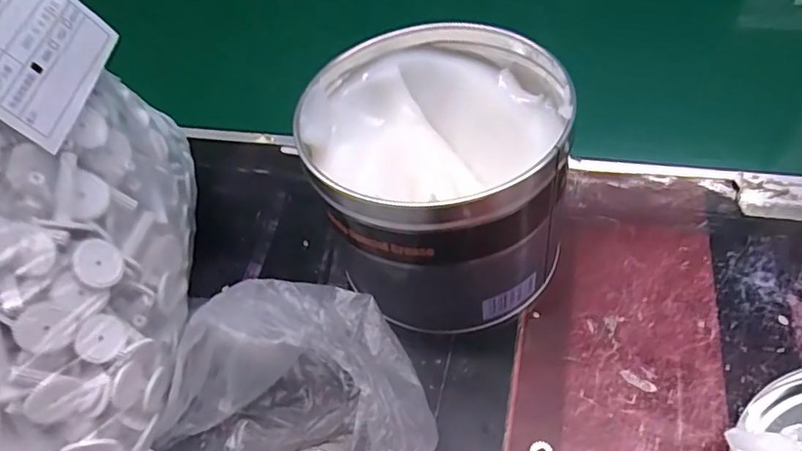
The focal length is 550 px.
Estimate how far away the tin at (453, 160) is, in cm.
29.4
